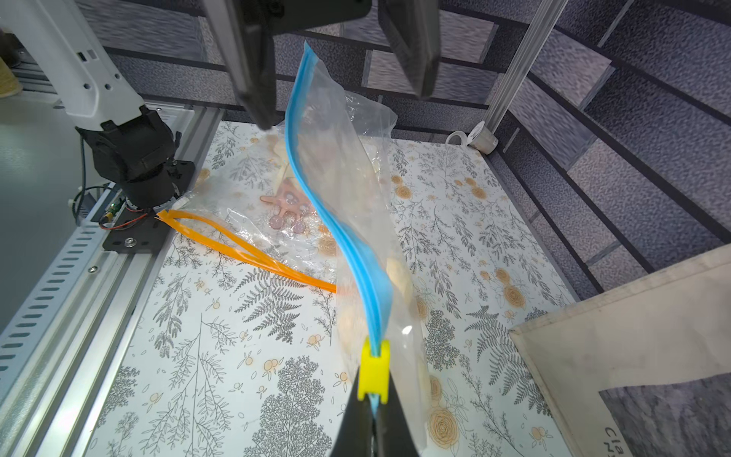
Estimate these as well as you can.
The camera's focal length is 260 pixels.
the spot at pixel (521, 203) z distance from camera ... 63.9 cm
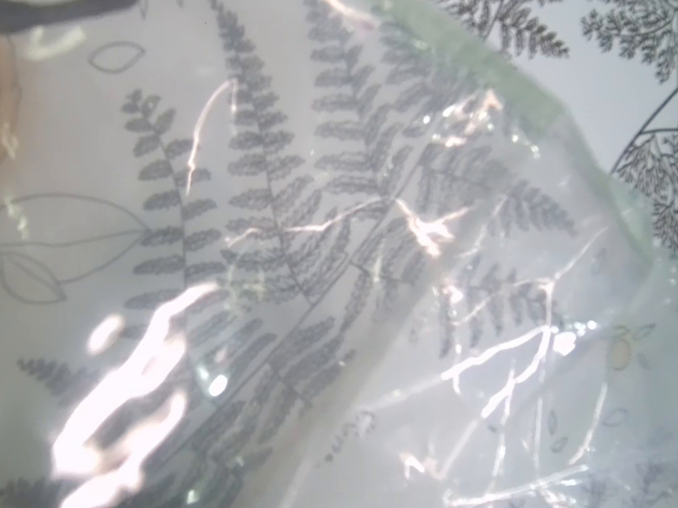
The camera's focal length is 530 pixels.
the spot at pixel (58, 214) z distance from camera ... 8.1 cm
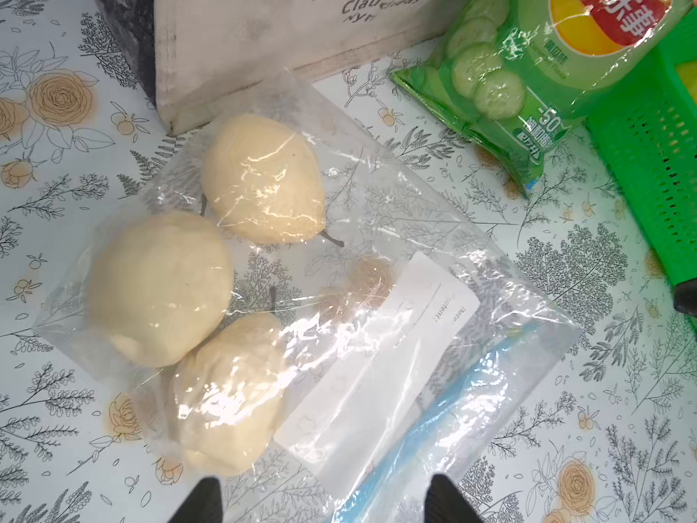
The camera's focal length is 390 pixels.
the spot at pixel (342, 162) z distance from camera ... 32.5 cm
